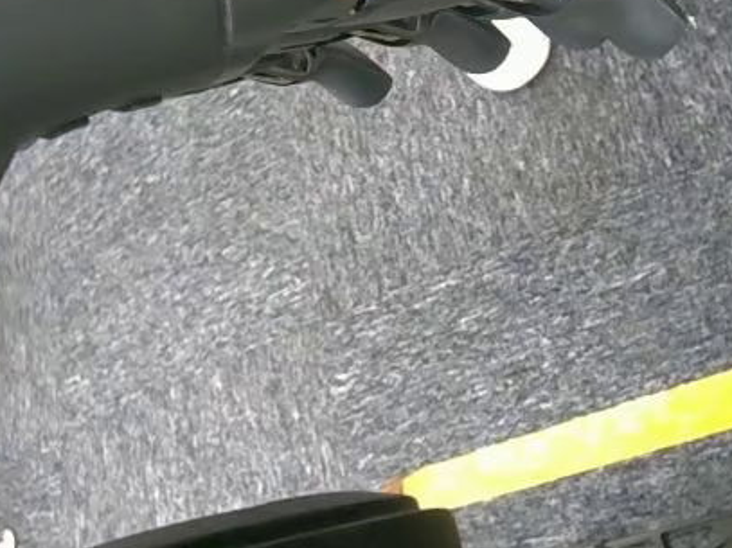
Input: In this picture, how far from the camera is the spot at pixel (135, 369)?
Output: approximately 104.3 cm
Input: In this picture, how far from the camera is the spot at pixel (189, 164)?
Output: approximately 104.6 cm
Input: In this picture, how far from the camera is the spot at pixel (678, 214)?
Output: approximately 63.2 cm
Input: In this picture, how far from the camera is the spot at pixel (303, 221)?
Output: approximately 90.4 cm
Input: In this picture, how far from the camera is the spot at pixel (428, 365)?
Output: approximately 76.5 cm
Input: In this picture, how far from the camera is the spot at pixel (218, 281)?
Output: approximately 97.3 cm
Input: If I'm looking through this camera, how far away is the spot at pixel (116, 223)?
Output: approximately 112.1 cm
